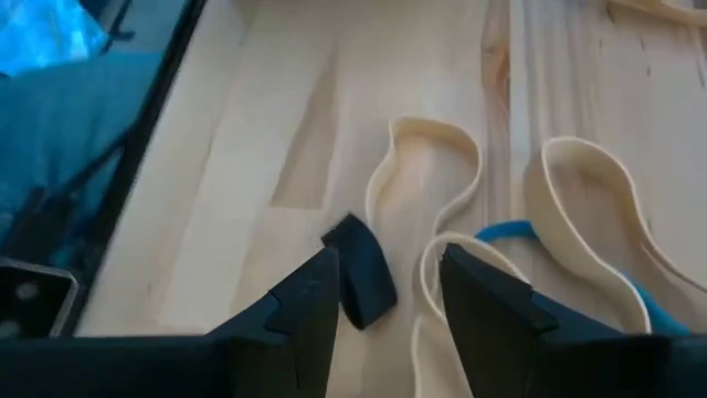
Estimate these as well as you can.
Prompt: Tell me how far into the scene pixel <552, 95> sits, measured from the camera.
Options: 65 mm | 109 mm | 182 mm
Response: 182 mm

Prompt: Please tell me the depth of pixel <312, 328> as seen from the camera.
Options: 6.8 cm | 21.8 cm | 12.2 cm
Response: 6.8 cm

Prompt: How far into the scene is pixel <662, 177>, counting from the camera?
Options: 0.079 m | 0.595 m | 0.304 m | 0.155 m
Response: 0.155 m

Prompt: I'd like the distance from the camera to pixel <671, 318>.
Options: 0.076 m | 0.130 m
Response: 0.130 m

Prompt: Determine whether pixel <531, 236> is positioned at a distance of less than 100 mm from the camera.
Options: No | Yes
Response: No

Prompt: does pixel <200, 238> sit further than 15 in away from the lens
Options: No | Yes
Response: No

